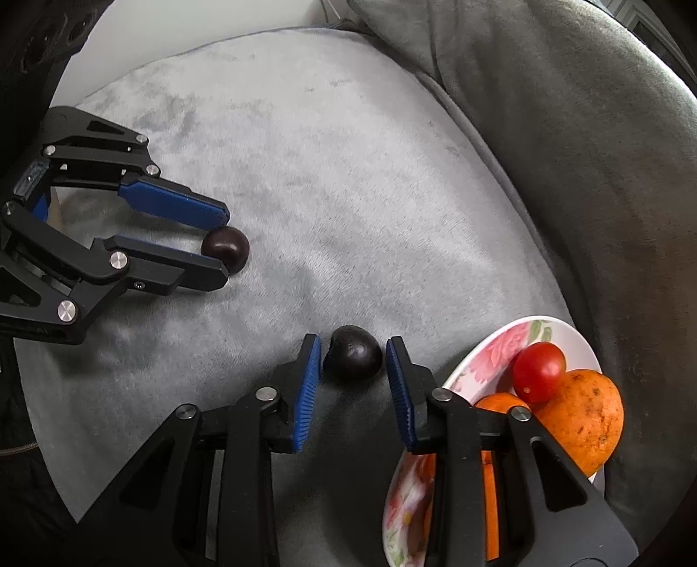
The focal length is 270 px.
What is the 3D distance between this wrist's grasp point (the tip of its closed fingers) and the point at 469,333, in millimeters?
68

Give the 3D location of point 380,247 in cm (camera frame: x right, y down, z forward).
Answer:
(1.7, -1.5, 14.9)

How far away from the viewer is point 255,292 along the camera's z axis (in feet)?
0.42

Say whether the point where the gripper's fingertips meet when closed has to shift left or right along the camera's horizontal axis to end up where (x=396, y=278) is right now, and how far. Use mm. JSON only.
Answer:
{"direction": "right", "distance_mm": 24}

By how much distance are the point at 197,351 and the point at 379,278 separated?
101 millimetres

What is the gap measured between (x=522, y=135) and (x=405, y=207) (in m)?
0.13

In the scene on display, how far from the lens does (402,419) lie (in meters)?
0.08

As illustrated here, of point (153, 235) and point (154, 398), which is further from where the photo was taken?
point (153, 235)

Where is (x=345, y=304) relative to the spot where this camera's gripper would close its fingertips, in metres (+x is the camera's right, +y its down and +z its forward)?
(-0.004, -0.022, 0.005)

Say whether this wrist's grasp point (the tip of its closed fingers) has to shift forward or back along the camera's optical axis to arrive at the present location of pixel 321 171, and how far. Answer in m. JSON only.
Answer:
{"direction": "forward", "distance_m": 0.032}

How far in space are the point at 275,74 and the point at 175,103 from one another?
0.10m

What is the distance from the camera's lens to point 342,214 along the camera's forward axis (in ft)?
0.50

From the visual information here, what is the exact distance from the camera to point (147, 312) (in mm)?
109

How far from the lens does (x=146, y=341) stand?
105 millimetres

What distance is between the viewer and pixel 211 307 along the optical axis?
12.0 cm

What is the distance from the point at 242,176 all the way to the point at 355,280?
95 mm

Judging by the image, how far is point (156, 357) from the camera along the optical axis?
103mm

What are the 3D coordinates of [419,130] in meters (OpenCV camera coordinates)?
(0.058, -0.121, 0.195)

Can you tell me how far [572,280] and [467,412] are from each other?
18.1 cm

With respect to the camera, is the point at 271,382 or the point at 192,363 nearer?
the point at 271,382

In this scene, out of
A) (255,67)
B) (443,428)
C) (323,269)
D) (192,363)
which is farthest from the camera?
(255,67)

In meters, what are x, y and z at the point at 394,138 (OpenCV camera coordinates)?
(0.034, -0.105, 0.185)

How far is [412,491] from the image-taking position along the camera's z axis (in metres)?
0.09

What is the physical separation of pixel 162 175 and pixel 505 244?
0.24 metres

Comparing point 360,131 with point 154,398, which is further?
point 360,131

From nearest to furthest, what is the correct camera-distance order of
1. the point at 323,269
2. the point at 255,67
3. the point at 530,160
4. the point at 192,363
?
the point at 192,363, the point at 323,269, the point at 530,160, the point at 255,67

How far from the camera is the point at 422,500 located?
90mm
